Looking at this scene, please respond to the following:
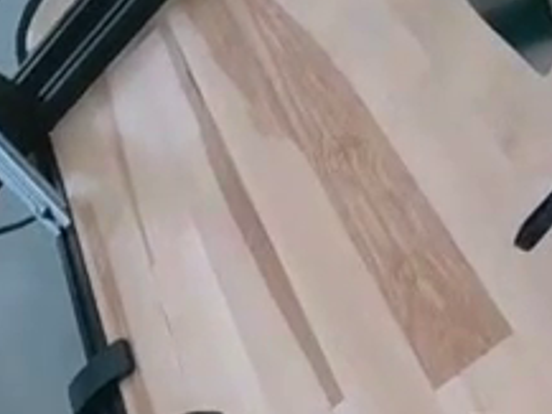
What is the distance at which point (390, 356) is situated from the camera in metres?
0.40

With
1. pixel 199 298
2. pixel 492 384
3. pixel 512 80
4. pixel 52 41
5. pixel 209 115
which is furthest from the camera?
pixel 52 41

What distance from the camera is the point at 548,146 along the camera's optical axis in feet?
1.29

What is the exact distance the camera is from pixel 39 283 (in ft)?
7.15

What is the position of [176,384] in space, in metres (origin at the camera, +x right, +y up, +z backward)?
(-0.060, -0.108, -0.489)

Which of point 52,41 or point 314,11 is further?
point 52,41

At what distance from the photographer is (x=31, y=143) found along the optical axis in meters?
0.69

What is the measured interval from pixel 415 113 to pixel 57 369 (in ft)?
5.64

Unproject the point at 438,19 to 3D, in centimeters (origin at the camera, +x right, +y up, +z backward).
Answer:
(8.9, 10.2, -46.8)

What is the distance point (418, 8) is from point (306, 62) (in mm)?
78

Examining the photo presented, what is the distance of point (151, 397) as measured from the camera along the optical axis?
49.9 cm

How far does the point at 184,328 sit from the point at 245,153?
4.61 inches

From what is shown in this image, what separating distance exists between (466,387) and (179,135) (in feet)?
0.96

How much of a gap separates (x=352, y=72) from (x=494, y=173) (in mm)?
125

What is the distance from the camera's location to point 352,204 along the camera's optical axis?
0.46m

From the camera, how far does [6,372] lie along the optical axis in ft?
6.99

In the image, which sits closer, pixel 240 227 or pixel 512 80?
pixel 512 80

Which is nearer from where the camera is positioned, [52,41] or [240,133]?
[240,133]

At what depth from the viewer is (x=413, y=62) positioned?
0.47m

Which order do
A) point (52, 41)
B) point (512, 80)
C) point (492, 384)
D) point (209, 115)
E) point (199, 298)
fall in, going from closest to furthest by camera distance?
point (492, 384), point (512, 80), point (199, 298), point (209, 115), point (52, 41)

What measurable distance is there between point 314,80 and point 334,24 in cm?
3.7

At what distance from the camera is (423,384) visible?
1.260ft

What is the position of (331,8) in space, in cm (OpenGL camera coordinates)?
(3.4, 12.1, -52.8)
